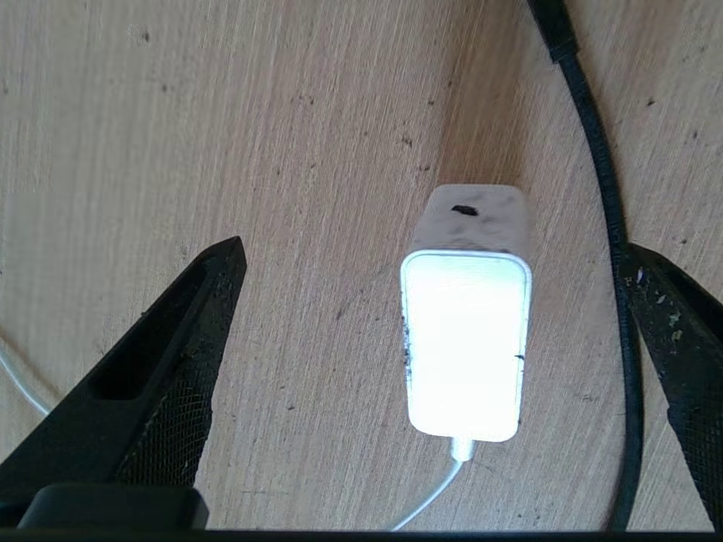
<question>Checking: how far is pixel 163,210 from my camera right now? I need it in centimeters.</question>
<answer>19cm, roughly.</answer>
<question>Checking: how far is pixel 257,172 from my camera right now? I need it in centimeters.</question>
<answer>17cm, roughly.</answer>
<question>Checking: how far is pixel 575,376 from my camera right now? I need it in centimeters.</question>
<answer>16cm, roughly.</answer>
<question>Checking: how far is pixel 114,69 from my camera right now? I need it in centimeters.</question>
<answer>18cm, roughly.</answer>
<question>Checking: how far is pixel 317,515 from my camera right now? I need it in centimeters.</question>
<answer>19cm, roughly.</answer>
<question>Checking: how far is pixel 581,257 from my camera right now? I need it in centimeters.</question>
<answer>15cm, roughly.</answer>
